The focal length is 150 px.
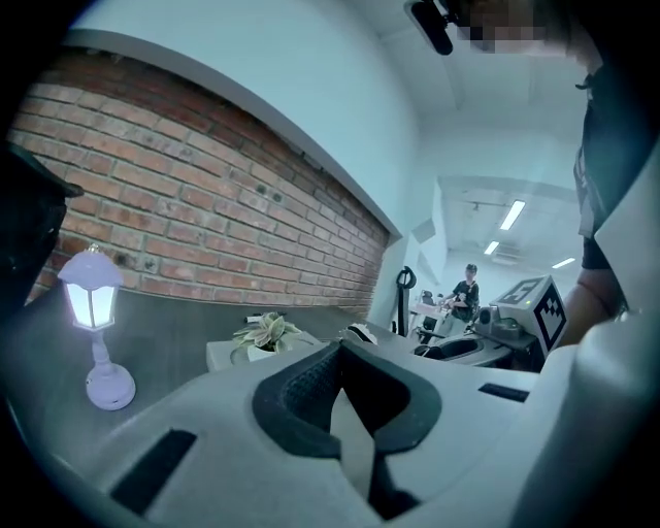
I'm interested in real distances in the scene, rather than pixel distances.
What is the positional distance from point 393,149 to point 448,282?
5.065m

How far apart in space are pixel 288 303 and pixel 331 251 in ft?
1.197

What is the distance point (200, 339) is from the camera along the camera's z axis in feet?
0.878

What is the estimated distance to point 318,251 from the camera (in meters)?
0.793

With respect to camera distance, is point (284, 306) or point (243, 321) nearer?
point (243, 321)

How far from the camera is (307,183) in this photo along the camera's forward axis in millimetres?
670

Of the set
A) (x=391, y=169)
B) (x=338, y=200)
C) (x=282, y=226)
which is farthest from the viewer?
(x=391, y=169)

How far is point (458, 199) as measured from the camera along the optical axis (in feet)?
8.539

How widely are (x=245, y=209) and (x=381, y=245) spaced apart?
3.539ft

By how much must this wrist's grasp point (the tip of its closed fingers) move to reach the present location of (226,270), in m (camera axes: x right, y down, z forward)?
(-0.389, -0.031, 0.378)

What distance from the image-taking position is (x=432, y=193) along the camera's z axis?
117.8 centimetres

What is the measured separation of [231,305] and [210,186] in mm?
419

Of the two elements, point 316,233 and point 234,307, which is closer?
point 234,307

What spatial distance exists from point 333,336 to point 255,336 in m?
0.372

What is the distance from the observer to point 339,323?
693mm

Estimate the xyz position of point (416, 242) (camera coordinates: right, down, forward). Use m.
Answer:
(0.809, -0.213, 1.434)

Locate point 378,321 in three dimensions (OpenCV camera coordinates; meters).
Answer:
(0.397, 0.507, 1.313)

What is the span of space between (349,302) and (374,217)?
0.667 metres

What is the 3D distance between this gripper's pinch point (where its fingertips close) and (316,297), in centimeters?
75.1

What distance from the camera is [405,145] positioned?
1.114 metres

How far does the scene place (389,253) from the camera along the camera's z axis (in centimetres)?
135.9

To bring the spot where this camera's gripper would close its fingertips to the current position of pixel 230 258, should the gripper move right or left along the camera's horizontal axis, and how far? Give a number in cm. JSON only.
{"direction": "left", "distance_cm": 37.5}

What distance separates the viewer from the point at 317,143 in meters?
0.509

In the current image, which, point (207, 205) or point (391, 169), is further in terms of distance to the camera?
point (391, 169)

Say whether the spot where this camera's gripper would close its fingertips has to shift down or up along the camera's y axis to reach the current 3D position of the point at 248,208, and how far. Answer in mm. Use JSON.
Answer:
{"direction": "up", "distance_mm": 255}

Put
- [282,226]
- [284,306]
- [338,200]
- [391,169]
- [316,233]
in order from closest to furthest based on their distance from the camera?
[282,226] < [284,306] < [316,233] < [338,200] < [391,169]

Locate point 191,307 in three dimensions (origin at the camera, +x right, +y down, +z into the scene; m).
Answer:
(-0.436, 0.133, 0.368)
